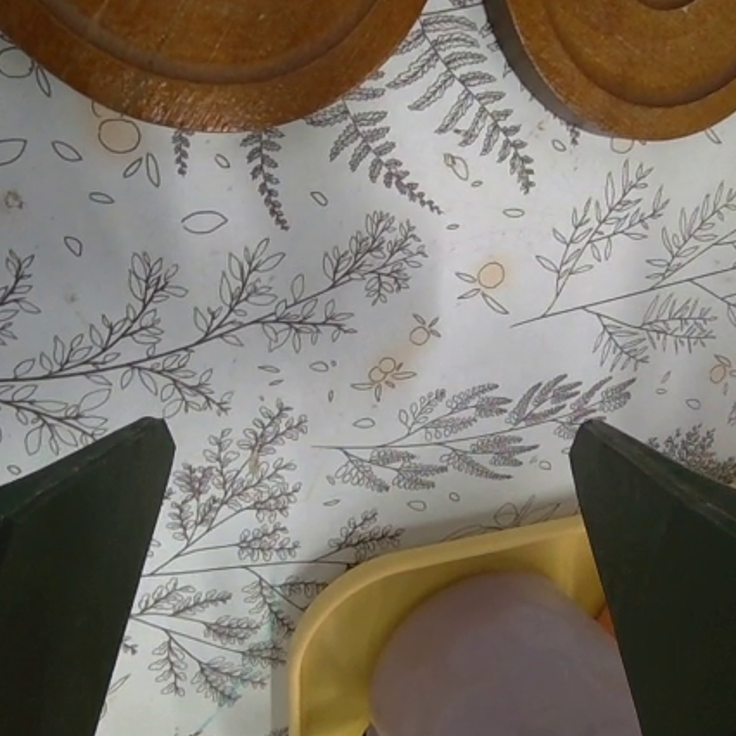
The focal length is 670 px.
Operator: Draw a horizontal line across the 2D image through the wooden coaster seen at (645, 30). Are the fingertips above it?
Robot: No
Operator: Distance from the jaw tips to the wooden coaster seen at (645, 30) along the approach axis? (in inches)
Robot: 3.9 in
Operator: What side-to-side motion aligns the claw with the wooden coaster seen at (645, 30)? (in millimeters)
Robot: Right 74 mm
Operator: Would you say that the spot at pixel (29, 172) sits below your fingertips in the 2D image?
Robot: No
